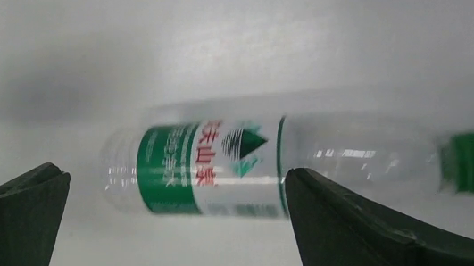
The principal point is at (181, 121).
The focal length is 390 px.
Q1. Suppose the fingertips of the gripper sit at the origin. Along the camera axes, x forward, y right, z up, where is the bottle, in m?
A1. (0.077, 0.018, -0.009)

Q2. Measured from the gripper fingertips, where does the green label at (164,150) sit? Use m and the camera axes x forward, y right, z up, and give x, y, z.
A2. (0.091, -0.008, 0.000)

